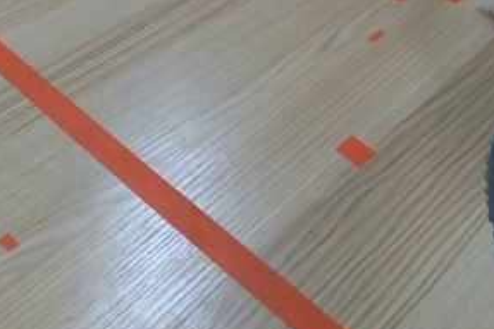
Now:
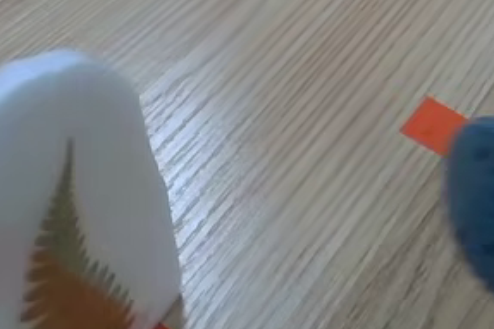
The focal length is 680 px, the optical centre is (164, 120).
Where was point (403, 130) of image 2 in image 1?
[336, 149]
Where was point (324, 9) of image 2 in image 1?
[307, 83]
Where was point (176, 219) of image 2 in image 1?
[220, 174]
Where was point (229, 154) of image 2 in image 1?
[249, 148]
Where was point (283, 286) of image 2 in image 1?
[267, 208]
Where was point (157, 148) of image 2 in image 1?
[213, 142]
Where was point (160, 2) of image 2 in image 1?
[219, 68]
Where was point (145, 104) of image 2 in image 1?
[208, 120]
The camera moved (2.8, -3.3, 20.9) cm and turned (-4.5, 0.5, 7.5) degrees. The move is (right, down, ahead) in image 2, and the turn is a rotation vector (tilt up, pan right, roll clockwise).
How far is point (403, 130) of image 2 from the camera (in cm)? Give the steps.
In image 1: (336, 149)
Lens distortion: small
Corrected for the turn = (336, 149) rotated by (4.5, -0.5, -7.5) degrees = (329, 73)
Disparity in x = 329 − 403 = -74 px
Pixels from centre = 329 − 164 = 165 px
Depth = (focal length × move right − pixels from centre × move ahead) ÷ disparity = (680 × 2.8 − 165 × 20.9) ÷ (-74) = (1904 − 3448.5) ÷ (-74) = -1544.5 ÷ (-74) = 20.9 cm
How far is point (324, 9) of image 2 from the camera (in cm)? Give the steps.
In image 1: (307, 83)
Lens distortion: small
Corrected for the turn = (307, 83) rotated by (4.5, -0.5, -7.5) degrees = (292, 11)
Disparity in x = 292 − 324 = -32 px
Pixels from centre = 292 − 164 = 128 px
Depth = (focal length × move right − pixels from centre × move ahead) ÷ disparity = (680 × 2.8 − 128 × 20.9) ÷ (-32) = (1904 − 2675.2) ÷ (-32) = -771.2 ÷ (-32) = 24.1 cm
